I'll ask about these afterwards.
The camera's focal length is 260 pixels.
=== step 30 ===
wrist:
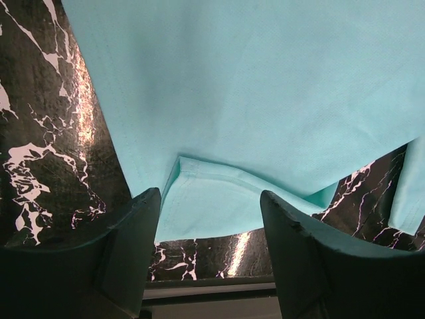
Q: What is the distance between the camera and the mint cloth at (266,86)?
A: Estimated at 197 millimetres.
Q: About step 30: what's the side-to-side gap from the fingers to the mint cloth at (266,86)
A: I'd say 41 millimetres to the right.
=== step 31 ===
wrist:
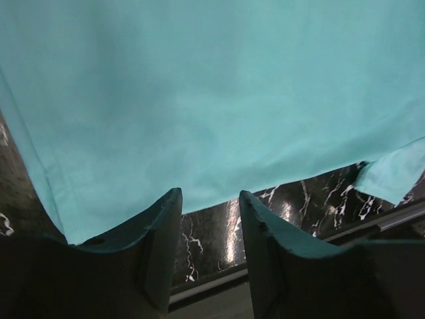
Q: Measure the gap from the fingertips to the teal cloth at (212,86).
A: I'd put it at 99 millimetres.
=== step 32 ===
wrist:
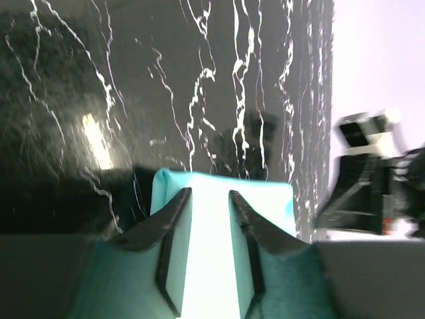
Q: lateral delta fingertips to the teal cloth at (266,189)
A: 54 millimetres to the right or so.
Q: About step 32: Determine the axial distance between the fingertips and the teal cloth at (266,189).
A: Close to 65 millimetres.
